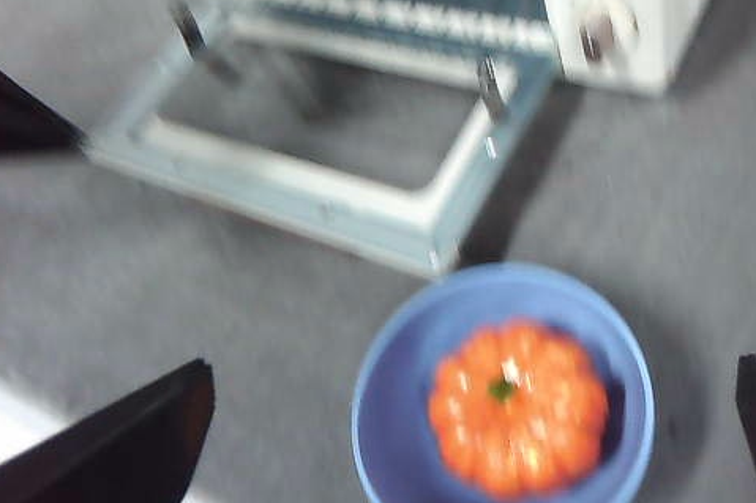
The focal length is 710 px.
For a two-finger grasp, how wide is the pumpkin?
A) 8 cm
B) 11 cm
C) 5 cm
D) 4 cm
A
